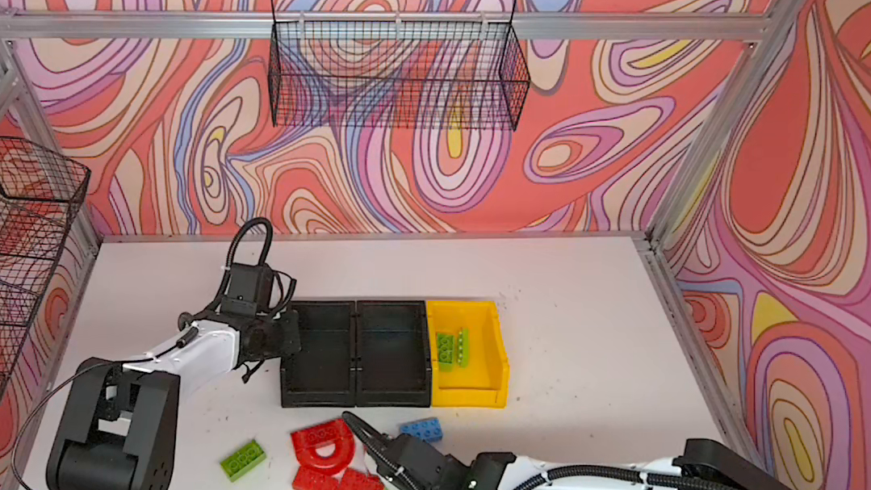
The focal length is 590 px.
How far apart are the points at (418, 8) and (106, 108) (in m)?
0.57
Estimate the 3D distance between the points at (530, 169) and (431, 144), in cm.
21.2
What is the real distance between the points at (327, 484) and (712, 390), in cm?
70.3
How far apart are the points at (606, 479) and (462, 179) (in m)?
0.77
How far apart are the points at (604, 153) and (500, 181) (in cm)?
20.2
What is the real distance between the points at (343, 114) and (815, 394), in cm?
86.1
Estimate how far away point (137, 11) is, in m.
0.92
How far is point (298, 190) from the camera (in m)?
1.19
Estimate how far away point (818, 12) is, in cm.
86.7
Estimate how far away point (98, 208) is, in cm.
121.7
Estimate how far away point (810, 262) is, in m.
0.86
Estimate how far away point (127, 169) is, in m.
1.14
